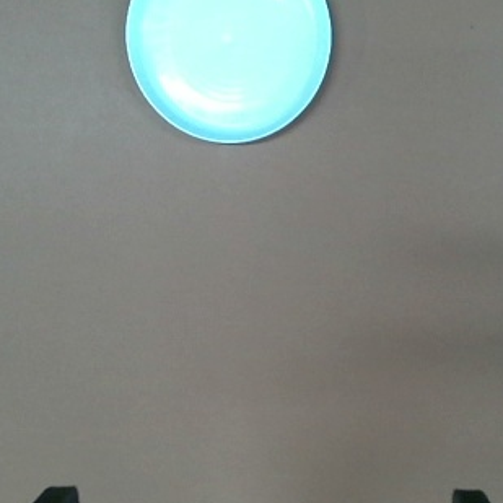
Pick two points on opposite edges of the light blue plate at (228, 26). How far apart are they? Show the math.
True size ≈ 18.6 cm
Edge pixels: (126, 34), (331, 34)
Size in the image = 331 − 126 = 205 px
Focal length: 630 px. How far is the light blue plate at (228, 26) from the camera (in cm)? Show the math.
Distance from the camera = focal length × true size / size in the image = 630 × 18.6 / 205 = 57.2 cm
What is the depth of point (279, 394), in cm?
65.0
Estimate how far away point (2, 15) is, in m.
0.581
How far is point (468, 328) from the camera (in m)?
0.634
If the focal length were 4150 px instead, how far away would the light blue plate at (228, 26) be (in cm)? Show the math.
Distance from the camera = focal length × true size / size in the image = 4150 × 18.6 / 205 = 376.5 cm
